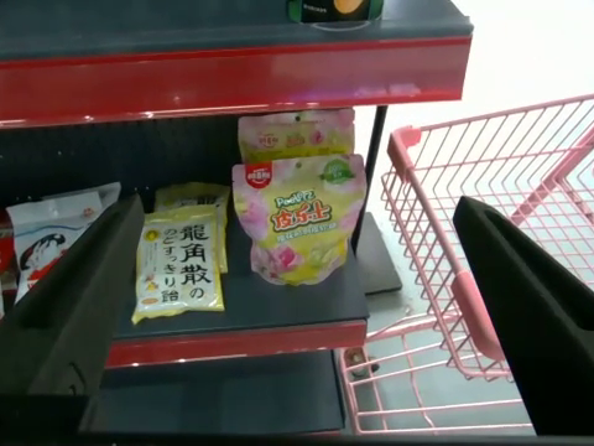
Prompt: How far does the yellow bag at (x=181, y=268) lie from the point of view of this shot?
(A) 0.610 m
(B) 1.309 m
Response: (A)

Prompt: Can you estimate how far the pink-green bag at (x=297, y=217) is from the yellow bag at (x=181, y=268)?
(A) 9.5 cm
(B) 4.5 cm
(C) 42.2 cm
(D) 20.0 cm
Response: (D)

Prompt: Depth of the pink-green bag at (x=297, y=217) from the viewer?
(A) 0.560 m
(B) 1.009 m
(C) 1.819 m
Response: (A)

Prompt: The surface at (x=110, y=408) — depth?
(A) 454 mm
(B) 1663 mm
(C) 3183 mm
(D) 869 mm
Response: (D)

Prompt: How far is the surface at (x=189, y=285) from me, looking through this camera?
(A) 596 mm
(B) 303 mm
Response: (A)

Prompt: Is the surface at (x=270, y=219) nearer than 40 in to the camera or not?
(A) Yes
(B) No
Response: (A)

